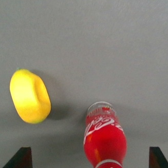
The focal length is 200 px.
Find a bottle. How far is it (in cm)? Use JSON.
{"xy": [105, 144], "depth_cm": 20.0}
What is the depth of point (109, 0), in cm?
30.7
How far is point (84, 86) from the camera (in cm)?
32.5
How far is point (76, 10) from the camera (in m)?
0.307
